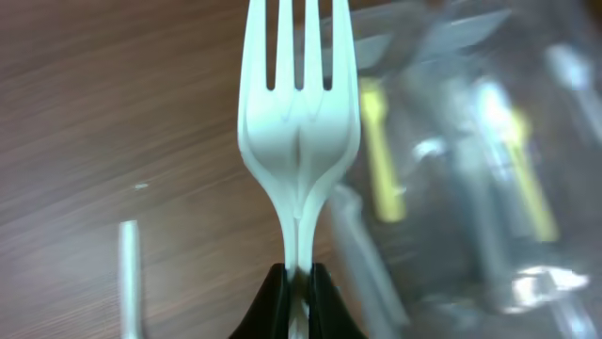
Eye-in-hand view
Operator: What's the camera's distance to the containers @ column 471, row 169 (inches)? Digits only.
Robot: 13
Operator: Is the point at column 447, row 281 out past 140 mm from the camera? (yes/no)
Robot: Yes
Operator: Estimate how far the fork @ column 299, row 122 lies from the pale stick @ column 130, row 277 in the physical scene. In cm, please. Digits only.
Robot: 28
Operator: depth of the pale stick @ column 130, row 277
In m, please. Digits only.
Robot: 0.28
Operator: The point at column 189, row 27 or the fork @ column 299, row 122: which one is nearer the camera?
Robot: fork @ column 299, row 122
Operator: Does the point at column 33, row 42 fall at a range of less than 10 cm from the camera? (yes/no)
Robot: No
